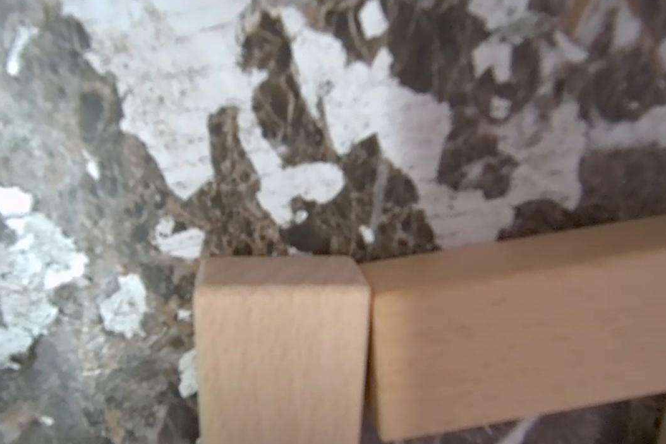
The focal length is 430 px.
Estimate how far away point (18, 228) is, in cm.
7.6
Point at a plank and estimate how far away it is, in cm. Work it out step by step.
Pixel: (603, 314)
Opposite edges: (605, 225), (633, 396)
Size in the image = √((633 − 605)² + (396 − 225)²) = 173 px
True size ≈ 3.1 cm
Depth = focal length × true size ÷ size in the image = 430 × 3.1 ÷ 173 = 7.7 cm
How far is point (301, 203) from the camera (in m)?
0.08
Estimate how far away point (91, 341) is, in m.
0.09
